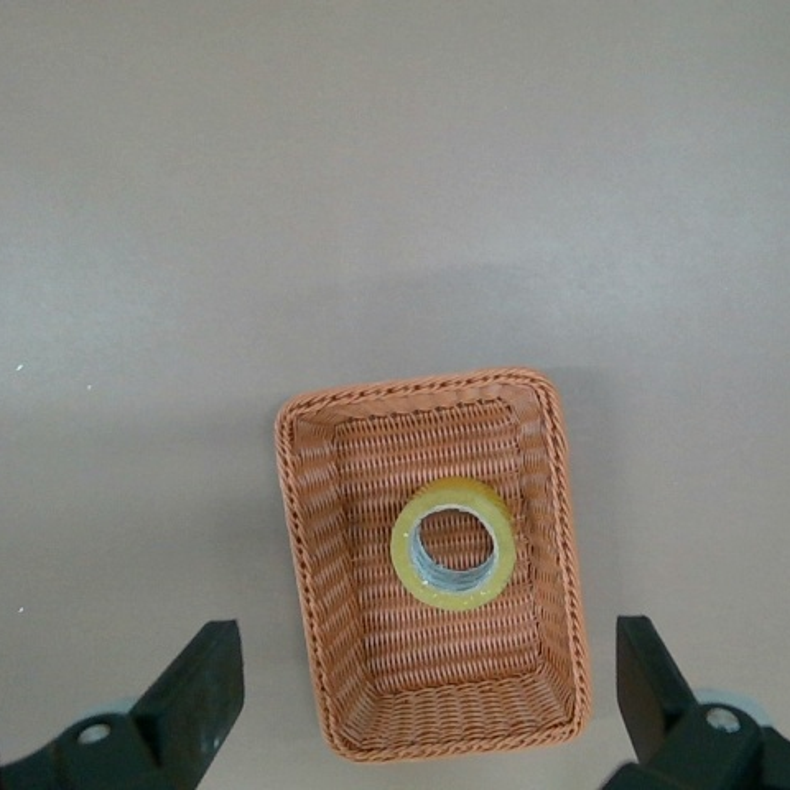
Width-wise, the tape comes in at 10.9 centimetres.
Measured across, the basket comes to 24.0 centimetres.
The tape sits 56.7 centimetres from the camera.
